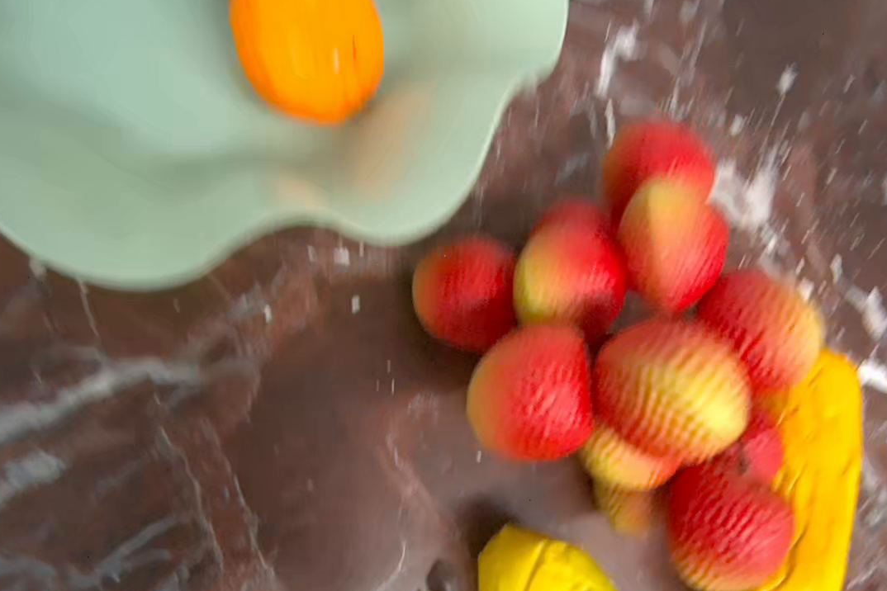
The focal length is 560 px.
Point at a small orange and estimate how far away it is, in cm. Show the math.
Position in the image: (307, 22)
Opposite edges: (236, 46), (377, 11)
Span in pixels = √((377 - 236)² + (46 - 11)²) = 145 px
Actual span ≈ 4.5 cm
Depth = focal length · actual span / span in pixels = 560 · 4.5 / 145 = 17.4 cm
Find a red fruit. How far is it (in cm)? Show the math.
Position in the image: (527, 404)
Opposite edges: (466, 399), (590, 389)
Span in pixels = √((590 - 466)² + (399 - 389)²) = 124 px
Actual span ≈ 3.5 cm
Depth = focal length · actual span / span in pixels = 560 · 3.5 / 124 = 15.8 cm
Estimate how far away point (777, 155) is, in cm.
29.6
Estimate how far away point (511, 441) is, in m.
0.157
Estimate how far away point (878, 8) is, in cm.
34.6
